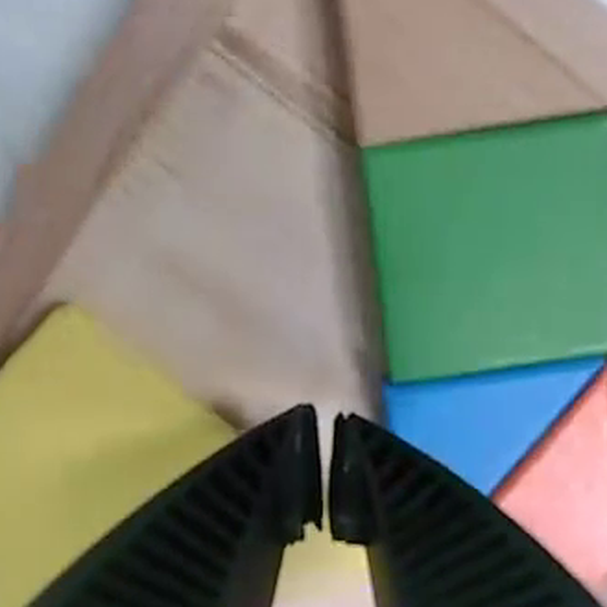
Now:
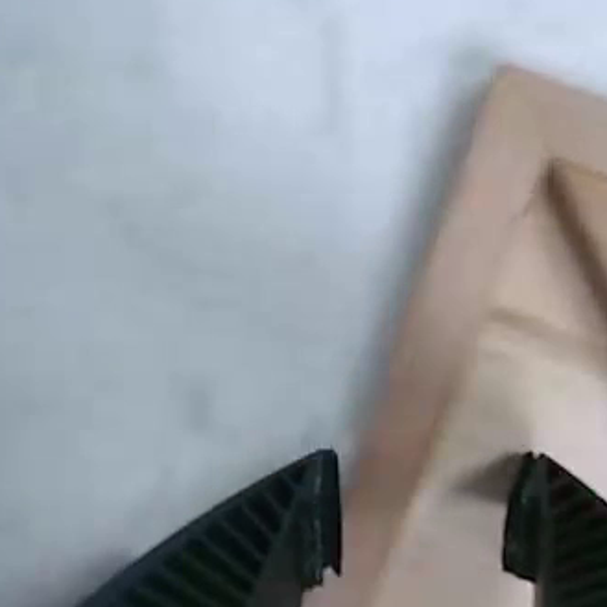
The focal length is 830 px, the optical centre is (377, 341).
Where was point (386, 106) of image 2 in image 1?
out of view
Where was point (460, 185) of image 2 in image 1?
out of view
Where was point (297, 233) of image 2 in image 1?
out of view
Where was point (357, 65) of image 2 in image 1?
out of view
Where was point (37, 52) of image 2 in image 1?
out of view
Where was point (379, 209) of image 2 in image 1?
out of view
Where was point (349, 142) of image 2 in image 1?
out of view
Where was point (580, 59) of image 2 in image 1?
out of view
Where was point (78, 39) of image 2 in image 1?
out of view
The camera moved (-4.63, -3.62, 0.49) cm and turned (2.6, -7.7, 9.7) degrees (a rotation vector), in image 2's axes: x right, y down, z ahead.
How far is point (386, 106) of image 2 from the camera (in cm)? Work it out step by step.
Same point in image 1: out of view, so can't triangulate
Estimated depth: about 11.5 cm
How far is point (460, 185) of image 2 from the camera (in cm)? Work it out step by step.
Same point in image 1: out of view, so can't triangulate
Estimated depth: about 11.3 cm
